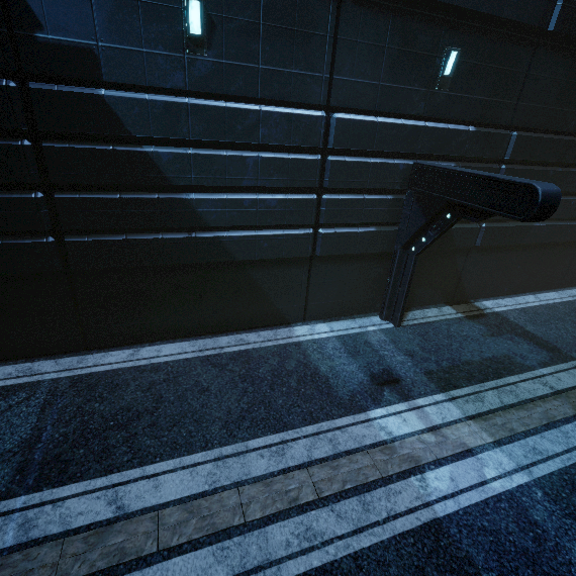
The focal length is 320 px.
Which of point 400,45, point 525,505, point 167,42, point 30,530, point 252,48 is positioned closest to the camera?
point 30,530

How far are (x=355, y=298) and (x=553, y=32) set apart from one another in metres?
8.88

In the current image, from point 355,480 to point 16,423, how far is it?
6.49 metres

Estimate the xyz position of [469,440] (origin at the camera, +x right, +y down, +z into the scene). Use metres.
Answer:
(3.73, 3.12, 6.72)

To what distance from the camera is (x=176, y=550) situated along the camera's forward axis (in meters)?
4.74

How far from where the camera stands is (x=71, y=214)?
6.66 m

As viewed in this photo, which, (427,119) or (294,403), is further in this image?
(427,119)

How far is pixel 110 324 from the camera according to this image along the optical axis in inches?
324

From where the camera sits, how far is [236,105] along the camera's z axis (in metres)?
6.77

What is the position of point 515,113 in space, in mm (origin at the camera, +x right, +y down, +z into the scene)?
(6706, -5136, 9350)

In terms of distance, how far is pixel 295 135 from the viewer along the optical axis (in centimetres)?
740

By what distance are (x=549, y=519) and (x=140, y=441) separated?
721 centimetres

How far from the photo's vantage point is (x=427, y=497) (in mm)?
5630

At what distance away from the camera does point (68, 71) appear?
5.80 meters

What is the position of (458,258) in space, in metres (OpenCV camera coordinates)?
(5.95, -1.06, 11.24)

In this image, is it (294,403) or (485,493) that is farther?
(294,403)

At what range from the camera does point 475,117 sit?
8973mm

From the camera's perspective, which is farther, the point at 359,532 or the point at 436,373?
the point at 436,373

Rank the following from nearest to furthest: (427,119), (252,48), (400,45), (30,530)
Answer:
1. (30,530)
2. (252,48)
3. (400,45)
4. (427,119)

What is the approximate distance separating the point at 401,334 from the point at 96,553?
28.0 feet

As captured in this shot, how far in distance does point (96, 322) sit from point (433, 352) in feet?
29.8

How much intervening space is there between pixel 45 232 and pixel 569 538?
35.8ft

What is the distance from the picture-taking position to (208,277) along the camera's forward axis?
27.9ft
